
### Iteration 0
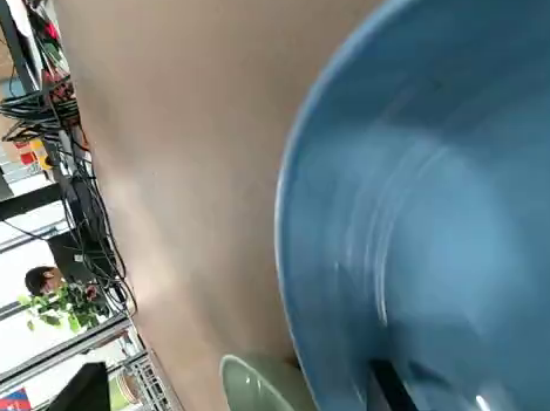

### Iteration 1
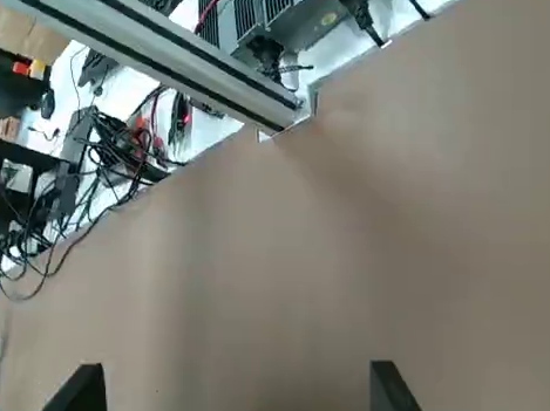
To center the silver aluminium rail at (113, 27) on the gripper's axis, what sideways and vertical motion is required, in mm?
107mm to the left; 168mm up.

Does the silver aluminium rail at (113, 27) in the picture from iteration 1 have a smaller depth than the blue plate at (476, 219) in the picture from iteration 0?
No.

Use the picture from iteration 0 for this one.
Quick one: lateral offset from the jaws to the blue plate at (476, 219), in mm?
58mm to the right.

